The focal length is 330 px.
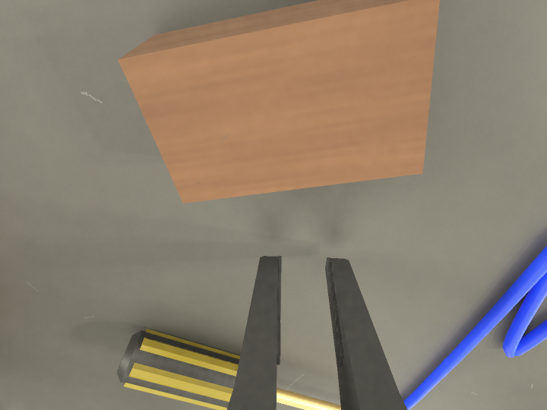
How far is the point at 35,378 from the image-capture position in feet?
0.641

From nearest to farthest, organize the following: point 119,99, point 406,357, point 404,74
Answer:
point 404,74 → point 119,99 → point 406,357

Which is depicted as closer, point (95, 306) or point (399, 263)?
point (399, 263)

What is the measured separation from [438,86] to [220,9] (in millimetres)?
54

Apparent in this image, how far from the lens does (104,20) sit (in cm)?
7.5

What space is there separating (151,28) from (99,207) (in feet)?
0.200

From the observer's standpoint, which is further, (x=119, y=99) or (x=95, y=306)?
(x=95, y=306)

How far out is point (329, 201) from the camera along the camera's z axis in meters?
0.104

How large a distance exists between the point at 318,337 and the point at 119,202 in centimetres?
10.3

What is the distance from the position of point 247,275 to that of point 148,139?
0.062m

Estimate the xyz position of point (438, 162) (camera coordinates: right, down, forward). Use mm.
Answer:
(46, -12, 93)

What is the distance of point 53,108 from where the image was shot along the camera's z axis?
0.291ft

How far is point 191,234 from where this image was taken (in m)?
0.115

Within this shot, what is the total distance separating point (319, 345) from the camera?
157mm

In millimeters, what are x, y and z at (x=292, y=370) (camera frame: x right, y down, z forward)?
(10, 86, 173)

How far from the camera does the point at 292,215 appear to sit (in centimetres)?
10.8

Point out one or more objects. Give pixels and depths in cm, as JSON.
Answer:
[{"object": "screwdriver", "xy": [191, 373], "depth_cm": 14.5}, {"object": "block", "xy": [289, 96], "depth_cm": 6.3}]

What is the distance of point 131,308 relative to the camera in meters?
0.145
